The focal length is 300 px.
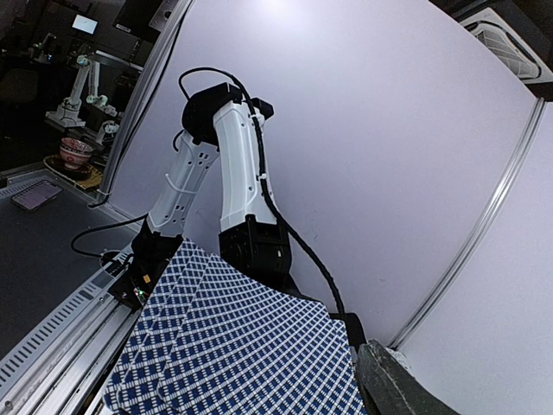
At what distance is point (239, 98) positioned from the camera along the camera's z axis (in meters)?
0.39

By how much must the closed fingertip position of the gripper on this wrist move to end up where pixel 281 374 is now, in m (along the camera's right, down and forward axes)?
(0.000, -0.002, -0.015)

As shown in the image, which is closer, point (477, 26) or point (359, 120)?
point (359, 120)

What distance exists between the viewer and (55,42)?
272.2 centimetres

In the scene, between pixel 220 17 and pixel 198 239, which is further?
pixel 198 239

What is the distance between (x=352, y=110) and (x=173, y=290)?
2.275 feet

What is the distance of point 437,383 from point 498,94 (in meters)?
0.83

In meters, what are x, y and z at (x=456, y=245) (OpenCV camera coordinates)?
(0.541, 0.118, 0.774)

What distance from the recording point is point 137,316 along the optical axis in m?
0.48

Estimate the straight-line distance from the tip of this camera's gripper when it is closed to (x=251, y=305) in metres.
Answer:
0.02

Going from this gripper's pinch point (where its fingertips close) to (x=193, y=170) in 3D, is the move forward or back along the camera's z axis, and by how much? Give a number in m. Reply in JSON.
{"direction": "forward", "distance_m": 0.383}

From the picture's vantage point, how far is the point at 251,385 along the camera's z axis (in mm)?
70

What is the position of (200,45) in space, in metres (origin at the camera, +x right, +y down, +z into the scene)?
(-0.197, -0.406, 0.653)

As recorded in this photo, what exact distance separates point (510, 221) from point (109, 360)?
985 mm

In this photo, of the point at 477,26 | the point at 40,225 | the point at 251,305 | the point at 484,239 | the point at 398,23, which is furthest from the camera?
the point at 477,26

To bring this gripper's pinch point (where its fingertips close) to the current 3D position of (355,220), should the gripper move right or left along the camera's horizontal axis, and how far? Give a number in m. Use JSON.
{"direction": "right", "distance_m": 0.205}

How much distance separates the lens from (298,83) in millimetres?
677

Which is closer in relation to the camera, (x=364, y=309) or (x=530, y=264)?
(x=530, y=264)

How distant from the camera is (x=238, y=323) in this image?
0.305ft

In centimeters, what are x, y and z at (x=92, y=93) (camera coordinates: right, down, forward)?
(-80.3, -48.7, 104.2)

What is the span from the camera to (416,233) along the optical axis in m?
0.77

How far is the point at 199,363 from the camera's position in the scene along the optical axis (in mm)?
68

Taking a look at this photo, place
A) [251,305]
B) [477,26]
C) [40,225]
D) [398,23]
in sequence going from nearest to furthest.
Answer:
[251,305], [40,225], [398,23], [477,26]

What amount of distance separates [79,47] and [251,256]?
4.60m

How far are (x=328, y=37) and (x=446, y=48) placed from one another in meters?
0.33

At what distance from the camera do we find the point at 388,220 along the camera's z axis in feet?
2.50

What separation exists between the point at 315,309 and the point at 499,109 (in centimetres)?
89.7
